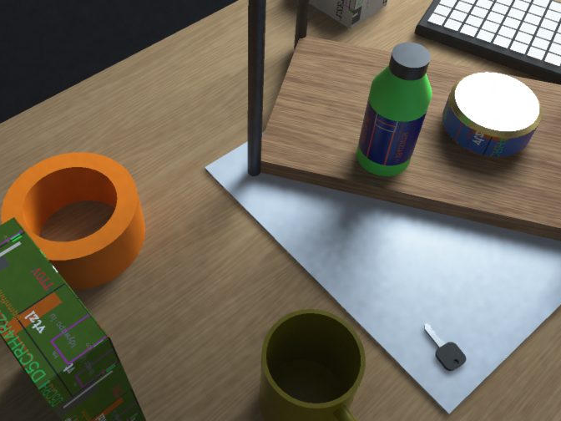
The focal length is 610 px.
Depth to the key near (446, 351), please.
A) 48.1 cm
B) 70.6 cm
A
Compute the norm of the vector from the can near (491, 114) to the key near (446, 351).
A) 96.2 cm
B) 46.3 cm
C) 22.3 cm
C
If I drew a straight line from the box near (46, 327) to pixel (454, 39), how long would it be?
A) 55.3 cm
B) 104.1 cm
A
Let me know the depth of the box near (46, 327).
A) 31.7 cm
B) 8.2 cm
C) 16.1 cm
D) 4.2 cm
A
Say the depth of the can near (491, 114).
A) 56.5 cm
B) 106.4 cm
A
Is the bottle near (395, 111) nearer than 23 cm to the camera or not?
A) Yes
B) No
B
